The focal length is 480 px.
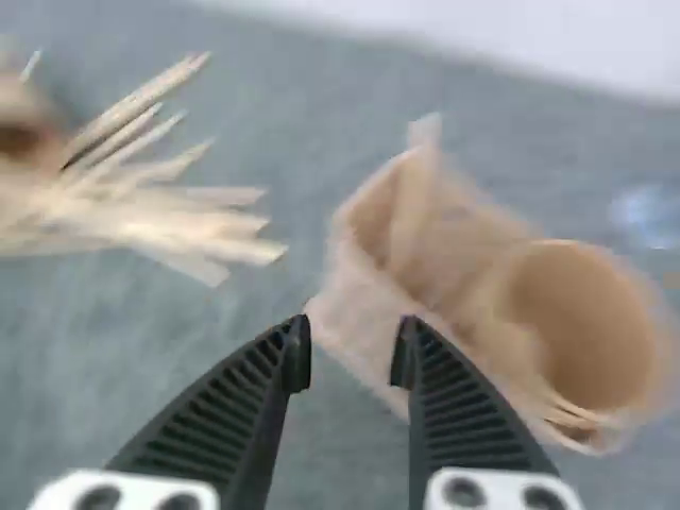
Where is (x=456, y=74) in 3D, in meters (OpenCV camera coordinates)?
(0.120, -0.176, 0.479)

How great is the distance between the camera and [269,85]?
0.437 metres

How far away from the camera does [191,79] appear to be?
1.396 feet

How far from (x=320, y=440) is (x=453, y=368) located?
0.789 ft

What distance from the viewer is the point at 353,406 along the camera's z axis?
13.27 inches

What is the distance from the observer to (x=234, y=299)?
35.3cm

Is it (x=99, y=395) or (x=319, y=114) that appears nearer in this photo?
(x=99, y=395)

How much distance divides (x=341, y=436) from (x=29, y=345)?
21.6cm

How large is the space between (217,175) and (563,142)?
0.328 meters

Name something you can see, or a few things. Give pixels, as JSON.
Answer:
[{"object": "basket", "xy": [409, 260]}]

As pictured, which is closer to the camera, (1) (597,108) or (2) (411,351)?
(2) (411,351)

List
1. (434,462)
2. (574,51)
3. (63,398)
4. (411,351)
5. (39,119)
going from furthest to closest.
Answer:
1. (574,51)
2. (39,119)
3. (63,398)
4. (411,351)
5. (434,462)

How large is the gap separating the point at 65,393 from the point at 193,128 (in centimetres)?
22.4

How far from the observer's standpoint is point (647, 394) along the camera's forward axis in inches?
7.53

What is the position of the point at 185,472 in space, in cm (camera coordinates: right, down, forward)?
(-2.5, 3.6, 8.0)

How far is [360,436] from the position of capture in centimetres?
33.0

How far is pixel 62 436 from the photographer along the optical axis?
11.89 inches

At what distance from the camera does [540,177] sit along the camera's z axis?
446mm
